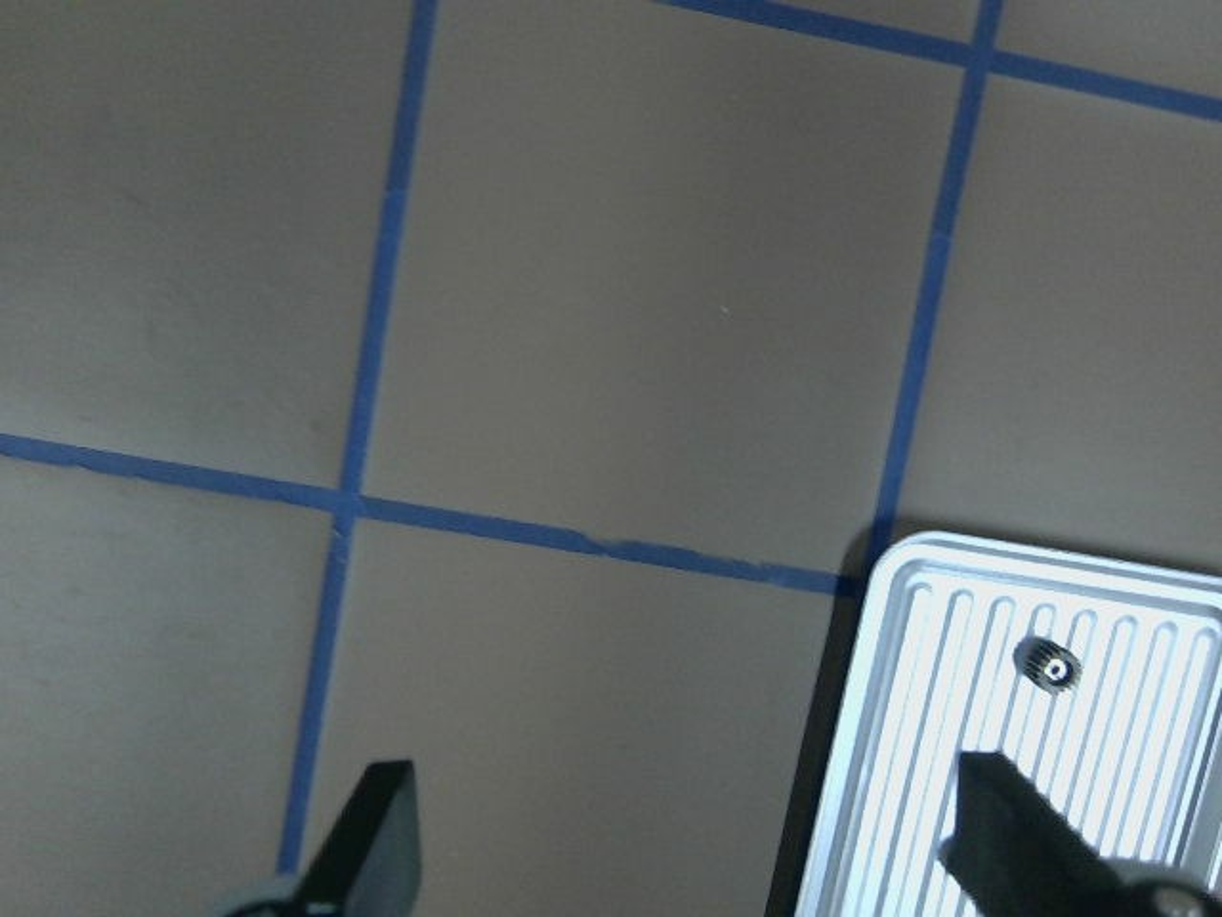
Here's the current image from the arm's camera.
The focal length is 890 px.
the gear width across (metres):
0.021
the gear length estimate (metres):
0.032
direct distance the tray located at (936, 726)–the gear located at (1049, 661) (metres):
0.060
